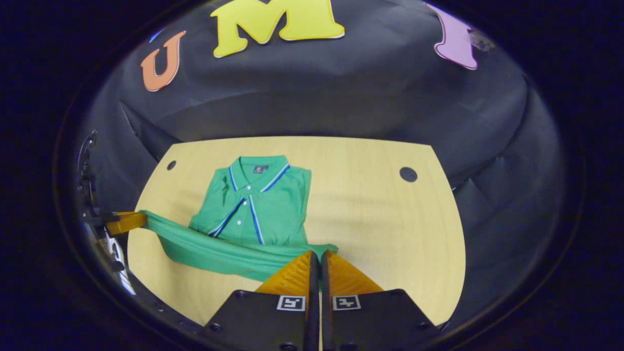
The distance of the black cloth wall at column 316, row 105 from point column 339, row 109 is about 6 cm.
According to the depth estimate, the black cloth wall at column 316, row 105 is 42 cm from the camera.
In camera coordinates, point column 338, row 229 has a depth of 32 cm.
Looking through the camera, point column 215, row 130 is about 53 cm away.
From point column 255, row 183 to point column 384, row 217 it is 33 cm.
